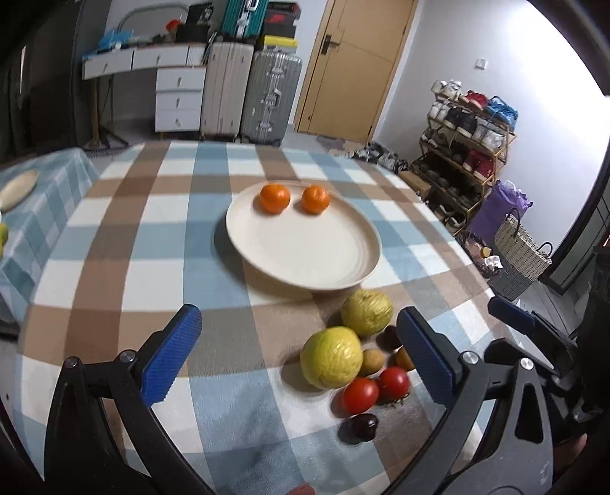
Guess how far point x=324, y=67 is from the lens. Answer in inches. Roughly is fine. 70 inches.
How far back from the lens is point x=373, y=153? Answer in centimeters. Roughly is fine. 212 centimeters.
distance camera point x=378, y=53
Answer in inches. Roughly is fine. 69 inches.
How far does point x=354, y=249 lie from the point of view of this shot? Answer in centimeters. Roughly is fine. 31 centimeters.
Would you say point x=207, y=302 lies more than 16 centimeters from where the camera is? Yes.
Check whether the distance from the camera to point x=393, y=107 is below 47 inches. No.
